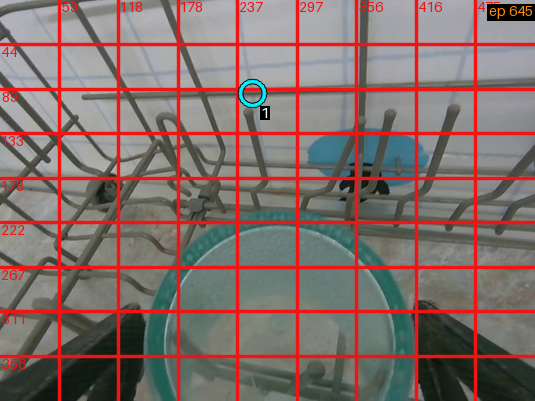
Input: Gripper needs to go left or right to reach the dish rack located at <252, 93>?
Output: left
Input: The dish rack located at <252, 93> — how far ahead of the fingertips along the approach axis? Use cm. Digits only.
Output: 17.3
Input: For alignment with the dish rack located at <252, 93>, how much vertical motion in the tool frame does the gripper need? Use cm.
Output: 4.0 up
